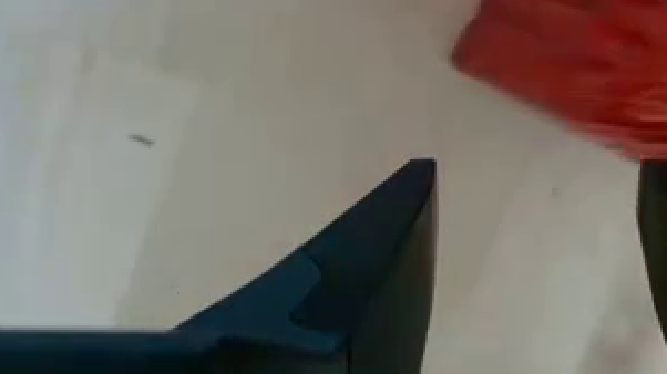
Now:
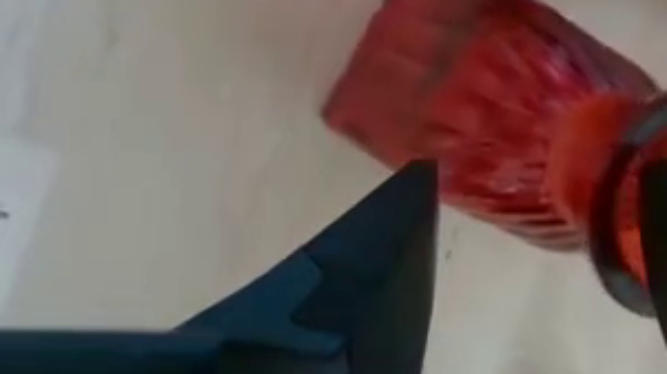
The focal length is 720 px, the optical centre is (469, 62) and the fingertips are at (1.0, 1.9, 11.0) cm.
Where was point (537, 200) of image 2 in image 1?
out of view
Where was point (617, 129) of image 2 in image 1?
out of view
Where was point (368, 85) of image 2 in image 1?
[504, 27]
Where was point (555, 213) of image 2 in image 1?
out of view
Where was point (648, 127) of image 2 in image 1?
out of view
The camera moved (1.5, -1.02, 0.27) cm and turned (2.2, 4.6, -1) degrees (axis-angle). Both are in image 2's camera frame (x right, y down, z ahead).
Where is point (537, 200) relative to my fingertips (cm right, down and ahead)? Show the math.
Match in image 1: out of view, so can't triangulate
Depth by eye ≈ 12.1 cm
Right of the camera = (x - centre x) · depth / focal length = (537 - 469) · 12.1 / 720 = 1.1 cm
Down from the camera = (y - centre y) · depth / focal length = (200 - 62) · 12.1 / 720 = 2.3 cm
Offset = (right, down, depth) - fingertips = (1.1, 2.3, 12.1) - (1.0, 1.9, 11.0) = (0.1, 0.4, 1.1) cm
Between the fingers? maybe
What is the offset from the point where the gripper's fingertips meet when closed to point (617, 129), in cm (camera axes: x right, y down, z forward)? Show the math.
Match in image 1: out of view, so can't triangulate
Depth by eye ≈ 10.6 cm
Right of the camera = (x - centre x) · depth / focal length = (617 - 469) · 10.6 / 720 = 2.2 cm
Down from the camera = (y - centre y) · depth / focal length = (129 - 62) · 10.6 / 720 = 1.0 cm
Offset = (right, down, depth) - fingertips = (2.2, 1.0, 10.6) - (1.0, 1.9, 11.0) = (1.2, -0.9, -0.4) cm
Between the fingers? yes
